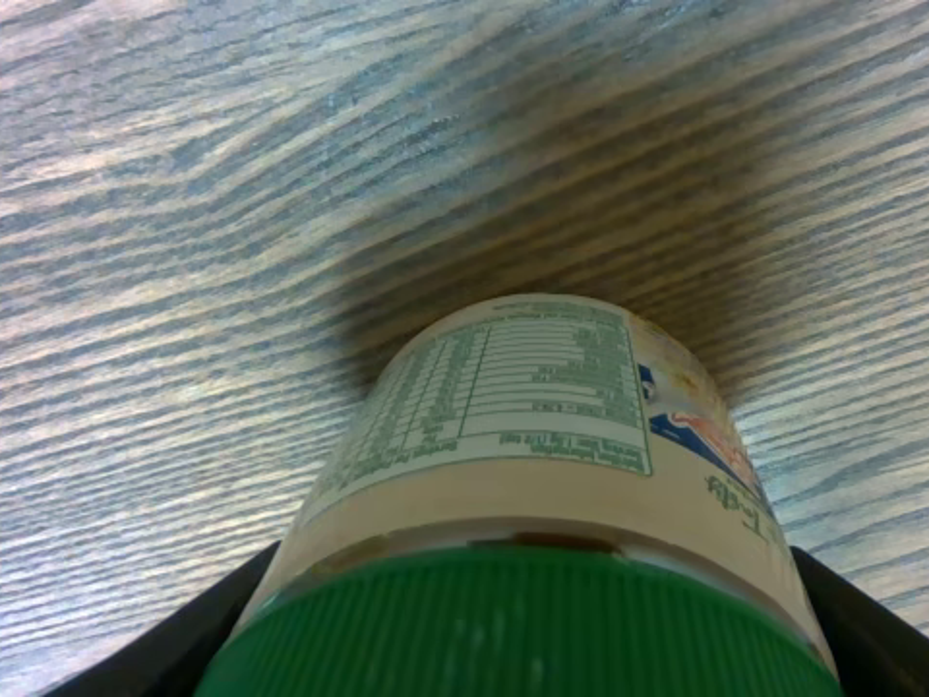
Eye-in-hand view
> How far apart sideways are the gripper tips and the green-lidded jar, and in what direction? In cm, please.
0.1 cm to the left.
> What's the straight-line gap from fingertip to the nutrition label? In cm, please.
~3.5 cm.
> Give the vertical distance between the gripper's pointing direction and the green-lidded jar in the hand-mounted camera view. In cm, please.
3.2 cm up.
> Range to the green-lidded jar? In cm, please.
~5.5 cm.
